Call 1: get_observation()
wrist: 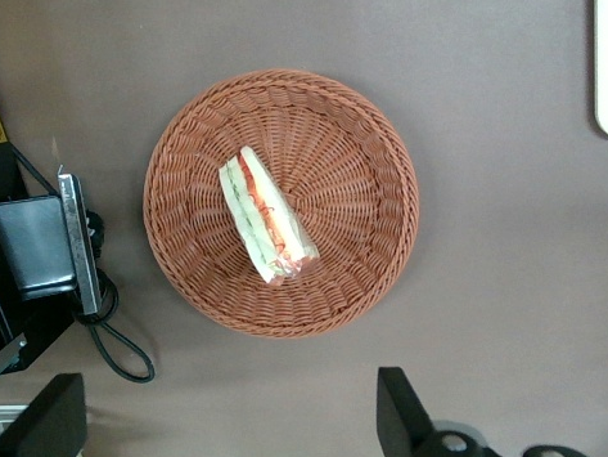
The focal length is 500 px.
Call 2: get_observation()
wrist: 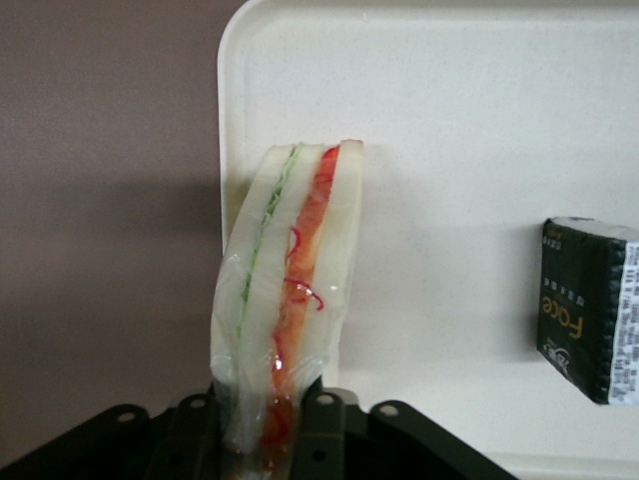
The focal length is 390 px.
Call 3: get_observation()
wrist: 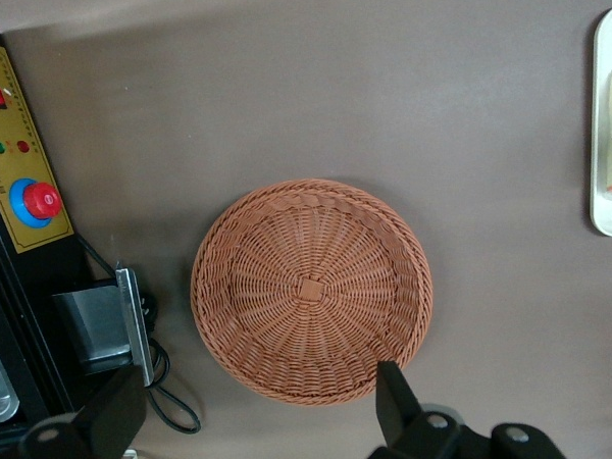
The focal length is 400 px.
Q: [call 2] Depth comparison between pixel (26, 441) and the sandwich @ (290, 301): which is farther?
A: The more distant is pixel (26, 441).
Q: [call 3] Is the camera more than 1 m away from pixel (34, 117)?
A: No
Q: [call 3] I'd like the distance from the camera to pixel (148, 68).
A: That's 0.482 m.
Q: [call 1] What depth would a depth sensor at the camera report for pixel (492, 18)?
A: Close to 0.521 m.
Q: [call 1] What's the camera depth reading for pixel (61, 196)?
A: That's 0.509 m.
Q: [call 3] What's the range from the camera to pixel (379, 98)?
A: The camera is 0.470 m from pixel (379, 98).
